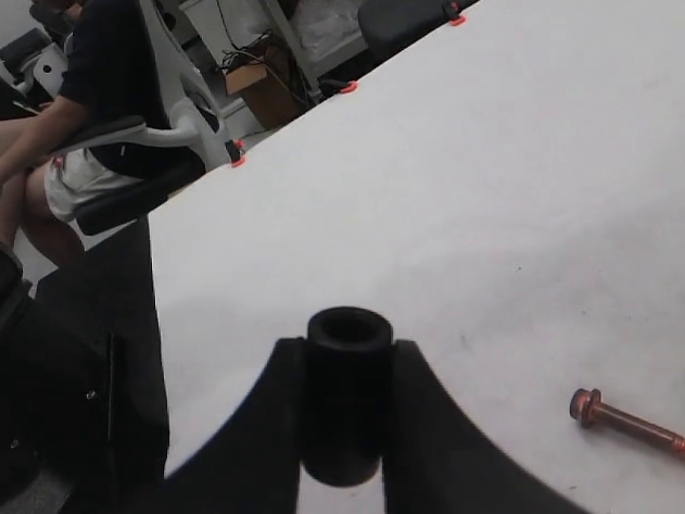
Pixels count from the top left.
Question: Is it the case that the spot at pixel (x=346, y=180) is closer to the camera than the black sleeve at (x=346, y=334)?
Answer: no

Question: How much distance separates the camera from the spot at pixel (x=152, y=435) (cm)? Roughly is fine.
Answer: 40cm

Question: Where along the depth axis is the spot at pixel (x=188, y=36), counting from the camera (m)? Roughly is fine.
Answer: 2.73m

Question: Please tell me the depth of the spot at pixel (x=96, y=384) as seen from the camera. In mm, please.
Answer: 451mm

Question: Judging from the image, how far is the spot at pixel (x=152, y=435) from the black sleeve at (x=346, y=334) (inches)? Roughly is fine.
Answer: 13in

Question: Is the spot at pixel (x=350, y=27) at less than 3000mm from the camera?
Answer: yes

